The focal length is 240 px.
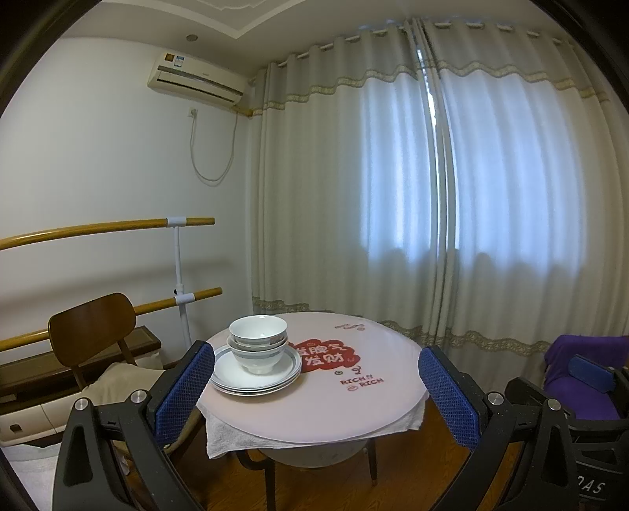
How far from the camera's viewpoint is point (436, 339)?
1318 mm

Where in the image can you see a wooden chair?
(92, 334)

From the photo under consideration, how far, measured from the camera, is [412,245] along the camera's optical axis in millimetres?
1320

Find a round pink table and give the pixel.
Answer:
(334, 409)

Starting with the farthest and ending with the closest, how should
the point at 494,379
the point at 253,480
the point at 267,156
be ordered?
1. the point at 267,156
2. the point at 494,379
3. the point at 253,480

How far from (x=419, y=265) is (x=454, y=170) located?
571 mm

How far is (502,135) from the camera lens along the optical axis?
2.560ft

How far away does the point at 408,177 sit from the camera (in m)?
1.241

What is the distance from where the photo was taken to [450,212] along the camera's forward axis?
1.121 meters

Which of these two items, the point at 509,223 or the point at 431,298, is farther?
the point at 431,298

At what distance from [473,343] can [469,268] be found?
42.0 cm

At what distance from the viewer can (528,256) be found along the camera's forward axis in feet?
2.771

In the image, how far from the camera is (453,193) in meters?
1.088

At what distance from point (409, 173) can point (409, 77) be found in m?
0.634

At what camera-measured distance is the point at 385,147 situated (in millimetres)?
1278

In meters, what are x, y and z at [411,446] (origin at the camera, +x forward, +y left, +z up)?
(0.834, -0.417, -0.752)

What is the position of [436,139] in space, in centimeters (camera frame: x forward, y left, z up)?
(105.8, -63.4, 71.0)

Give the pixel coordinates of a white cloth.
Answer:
(244, 436)

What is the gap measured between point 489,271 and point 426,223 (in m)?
0.434

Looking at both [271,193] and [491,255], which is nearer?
[491,255]
